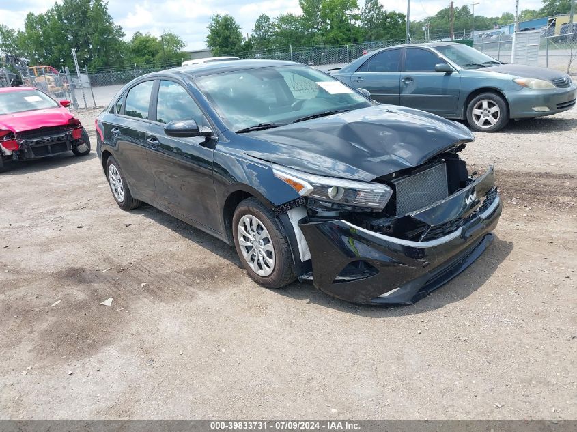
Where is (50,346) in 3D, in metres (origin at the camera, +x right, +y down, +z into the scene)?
(-1.72, 0.94, 3.55)

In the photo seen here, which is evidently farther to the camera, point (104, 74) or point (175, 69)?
point (104, 74)

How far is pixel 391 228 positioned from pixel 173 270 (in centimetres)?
224

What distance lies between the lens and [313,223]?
334 cm

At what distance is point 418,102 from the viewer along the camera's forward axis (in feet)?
31.1

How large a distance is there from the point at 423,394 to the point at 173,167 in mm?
3072

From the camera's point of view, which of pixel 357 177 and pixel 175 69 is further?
pixel 175 69

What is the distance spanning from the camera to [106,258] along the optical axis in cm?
506

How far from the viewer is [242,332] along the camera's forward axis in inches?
136

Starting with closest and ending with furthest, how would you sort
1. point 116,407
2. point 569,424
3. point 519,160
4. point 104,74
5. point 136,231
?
point 569,424 < point 116,407 < point 136,231 < point 519,160 < point 104,74

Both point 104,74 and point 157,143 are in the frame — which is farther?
point 104,74

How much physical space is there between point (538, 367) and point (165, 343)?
2.36m

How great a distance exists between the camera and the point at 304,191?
3334 millimetres

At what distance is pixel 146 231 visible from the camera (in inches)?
224

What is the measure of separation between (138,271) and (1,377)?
1595 millimetres

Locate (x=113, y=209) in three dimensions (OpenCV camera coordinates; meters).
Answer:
(-2.39, -0.09, 6.71)

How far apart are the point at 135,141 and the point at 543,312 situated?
4.19 metres

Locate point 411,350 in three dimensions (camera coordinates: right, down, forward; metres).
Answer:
(0.76, 0.83, 3.05)

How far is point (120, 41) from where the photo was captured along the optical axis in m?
77.8

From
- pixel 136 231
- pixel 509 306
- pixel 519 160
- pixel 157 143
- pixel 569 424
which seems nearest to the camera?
pixel 569 424

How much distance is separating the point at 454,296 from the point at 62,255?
3.98m

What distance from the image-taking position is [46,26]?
76.9 metres

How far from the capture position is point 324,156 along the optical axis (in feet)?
11.4
